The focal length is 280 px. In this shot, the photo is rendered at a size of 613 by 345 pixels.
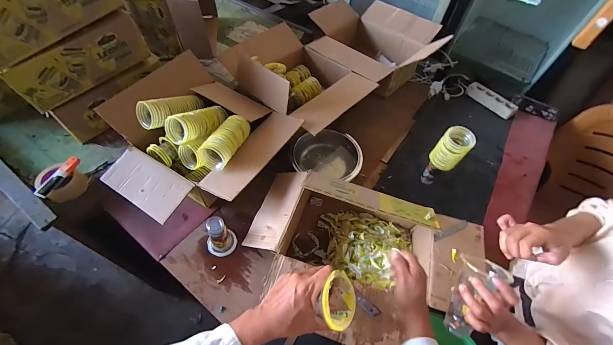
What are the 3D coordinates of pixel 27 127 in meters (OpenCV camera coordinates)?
(-0.888, -0.145, 0.875)

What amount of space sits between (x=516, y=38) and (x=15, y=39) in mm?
1950

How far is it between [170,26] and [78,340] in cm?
134.8

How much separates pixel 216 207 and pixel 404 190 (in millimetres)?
587

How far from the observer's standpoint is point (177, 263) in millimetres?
719

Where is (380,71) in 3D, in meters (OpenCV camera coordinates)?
(0.272, -0.370, 1.013)

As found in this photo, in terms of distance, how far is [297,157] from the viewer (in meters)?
0.886

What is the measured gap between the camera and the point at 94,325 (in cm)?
120.7

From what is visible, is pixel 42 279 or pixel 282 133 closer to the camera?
pixel 282 133

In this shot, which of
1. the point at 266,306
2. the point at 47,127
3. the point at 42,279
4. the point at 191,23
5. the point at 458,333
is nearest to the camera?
the point at 266,306

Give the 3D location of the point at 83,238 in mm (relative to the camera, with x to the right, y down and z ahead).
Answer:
(-654, 193, 806)

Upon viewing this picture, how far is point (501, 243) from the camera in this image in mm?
459

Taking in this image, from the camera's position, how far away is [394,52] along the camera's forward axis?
1.199 metres

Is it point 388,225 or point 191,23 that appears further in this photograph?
point 191,23

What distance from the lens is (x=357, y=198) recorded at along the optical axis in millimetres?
651

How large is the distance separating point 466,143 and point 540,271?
334 mm

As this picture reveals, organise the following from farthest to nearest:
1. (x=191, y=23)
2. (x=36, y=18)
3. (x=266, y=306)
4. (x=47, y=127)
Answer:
1. (x=191, y=23)
2. (x=47, y=127)
3. (x=36, y=18)
4. (x=266, y=306)

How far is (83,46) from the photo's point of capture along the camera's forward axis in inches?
29.10

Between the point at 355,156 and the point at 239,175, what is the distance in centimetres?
38.5

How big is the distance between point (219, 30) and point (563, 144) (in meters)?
1.669

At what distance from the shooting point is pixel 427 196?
872mm

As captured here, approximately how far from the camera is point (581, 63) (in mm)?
1283

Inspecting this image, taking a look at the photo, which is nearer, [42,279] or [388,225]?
[388,225]
